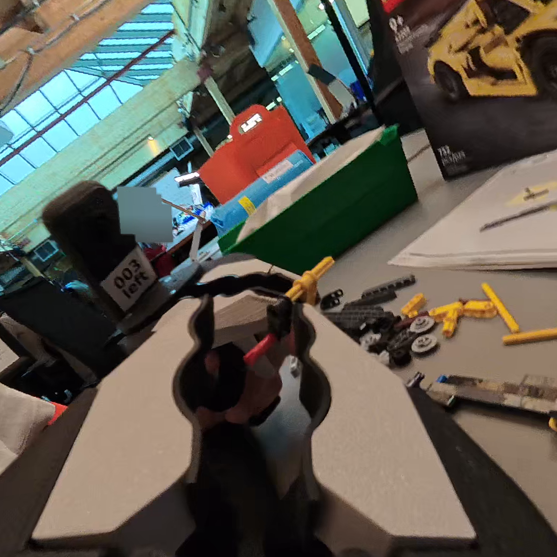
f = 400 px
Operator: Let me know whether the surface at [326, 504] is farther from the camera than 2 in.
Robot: Yes.
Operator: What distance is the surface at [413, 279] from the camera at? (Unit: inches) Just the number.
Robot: 15.4
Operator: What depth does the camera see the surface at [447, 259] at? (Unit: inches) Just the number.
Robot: 15.3
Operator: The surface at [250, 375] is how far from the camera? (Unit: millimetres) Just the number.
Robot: 247
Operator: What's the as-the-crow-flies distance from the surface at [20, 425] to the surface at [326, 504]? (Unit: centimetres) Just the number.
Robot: 38.4
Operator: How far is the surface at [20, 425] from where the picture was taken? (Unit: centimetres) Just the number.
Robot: 33.8
